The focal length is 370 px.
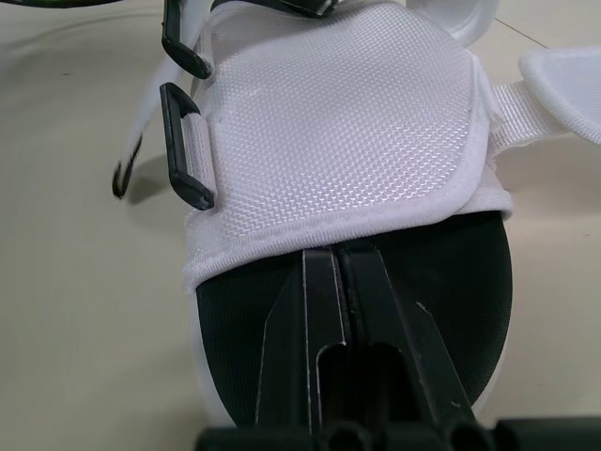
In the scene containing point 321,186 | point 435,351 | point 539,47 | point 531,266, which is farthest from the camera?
point 539,47

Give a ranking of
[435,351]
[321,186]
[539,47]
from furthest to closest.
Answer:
[539,47] → [321,186] → [435,351]

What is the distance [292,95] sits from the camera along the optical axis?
0.110m

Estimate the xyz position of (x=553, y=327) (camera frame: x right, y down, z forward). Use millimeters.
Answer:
(72, 29, 104)

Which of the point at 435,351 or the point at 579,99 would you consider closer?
the point at 435,351

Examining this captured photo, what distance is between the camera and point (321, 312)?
0.066 meters

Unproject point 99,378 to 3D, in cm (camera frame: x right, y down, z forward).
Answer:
(-5.5, 4.0, 9.7)

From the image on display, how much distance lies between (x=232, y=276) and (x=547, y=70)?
0.104m

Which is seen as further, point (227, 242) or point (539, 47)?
point (539, 47)

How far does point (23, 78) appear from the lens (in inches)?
7.63

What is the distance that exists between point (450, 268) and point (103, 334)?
9.9cm

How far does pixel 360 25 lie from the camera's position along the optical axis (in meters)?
0.120

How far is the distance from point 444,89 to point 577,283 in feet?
0.243

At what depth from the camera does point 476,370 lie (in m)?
0.094

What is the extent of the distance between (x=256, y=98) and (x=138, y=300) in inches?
2.83

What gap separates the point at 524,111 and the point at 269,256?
85 mm

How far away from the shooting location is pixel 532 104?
0.344ft

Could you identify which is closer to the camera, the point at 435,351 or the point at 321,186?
the point at 435,351

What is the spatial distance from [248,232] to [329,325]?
36mm

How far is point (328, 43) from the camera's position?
0.389ft

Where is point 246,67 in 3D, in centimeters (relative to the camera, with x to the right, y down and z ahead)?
(-1.9, -5.2, 11.9)

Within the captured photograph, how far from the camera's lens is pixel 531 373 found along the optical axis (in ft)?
0.314

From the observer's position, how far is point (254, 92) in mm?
114
